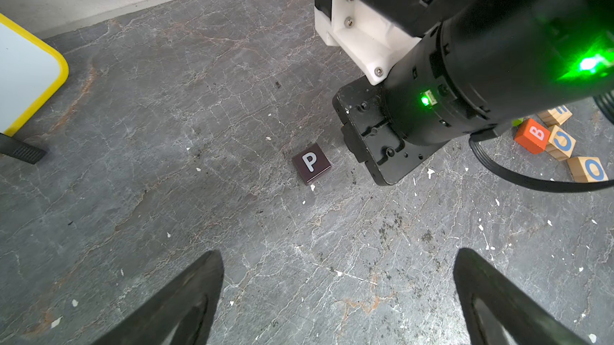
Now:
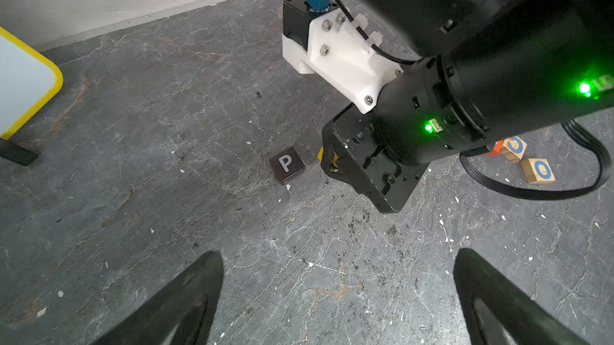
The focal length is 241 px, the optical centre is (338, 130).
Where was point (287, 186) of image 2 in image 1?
[311, 186]
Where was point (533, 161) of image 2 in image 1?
[583, 160]
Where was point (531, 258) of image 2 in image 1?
[581, 268]
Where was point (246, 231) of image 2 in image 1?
[269, 236]
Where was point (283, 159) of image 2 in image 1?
[307, 157]
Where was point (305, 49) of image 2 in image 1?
moved
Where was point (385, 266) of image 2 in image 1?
[420, 276]
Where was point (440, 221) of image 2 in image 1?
[480, 227]
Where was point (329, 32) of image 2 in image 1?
moved
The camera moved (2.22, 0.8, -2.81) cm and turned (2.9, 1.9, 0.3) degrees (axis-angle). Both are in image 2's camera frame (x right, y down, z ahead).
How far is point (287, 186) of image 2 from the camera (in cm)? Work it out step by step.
Match in image 1: (311, 186)
Lens distortion: small
Without the rotation = (311, 186) rotated by (-2.9, -1.9, -0.3) degrees = (303, 199)
Parallax in x = 303 − 287 = 16 px
Pixels from centre = 303 − 338 = -35 px
Depth = (focal length × move right − pixels from centre × move ahead) ÷ parallax = (241 × 2.22 − (-35) × (-2.81)) ÷ 16 = (535.02 − 98.35) ÷ 16 = 436.67 ÷ 16 = 27.3 cm
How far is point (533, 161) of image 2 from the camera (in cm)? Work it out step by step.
Match in image 1: (583, 160)
Lens distortion: small
Without the rotation = (583, 160) rotated by (-2.9, -1.9, -0.3) degrees = (569, 170)
Parallax in x = 569 − 533 = 36 px
Pixels from centre = 569 − 338 = 231 px
Depth = (focal length × move right − pixels from centre × move ahead) ÷ parallax = (241 × 2.22 − 231 × (-2.81)) ÷ 36 = (535.02 − (-649.11)) ÷ 36 = 1184.13 ÷ 36 = 32.9 cm
